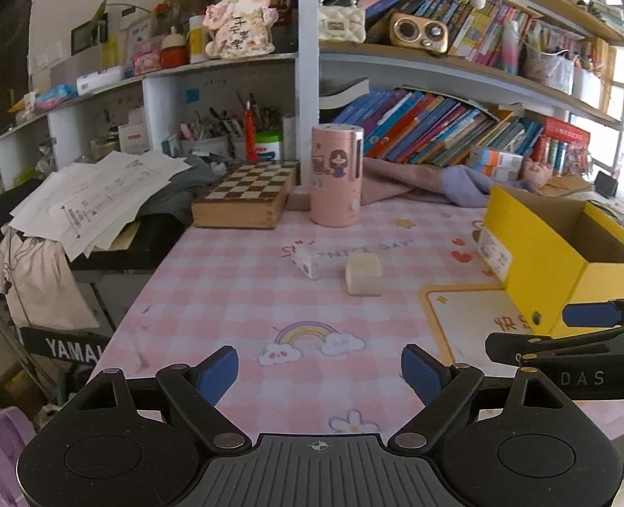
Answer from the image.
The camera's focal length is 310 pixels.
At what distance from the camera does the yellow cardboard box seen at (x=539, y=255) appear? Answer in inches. 11.4
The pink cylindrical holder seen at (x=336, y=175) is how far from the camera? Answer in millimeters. 459
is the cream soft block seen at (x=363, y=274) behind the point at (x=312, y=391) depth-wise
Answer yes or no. yes
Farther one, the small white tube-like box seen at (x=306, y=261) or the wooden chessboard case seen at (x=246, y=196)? wooden chessboard case
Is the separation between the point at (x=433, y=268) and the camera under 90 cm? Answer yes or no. yes
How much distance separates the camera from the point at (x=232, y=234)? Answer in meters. 0.488
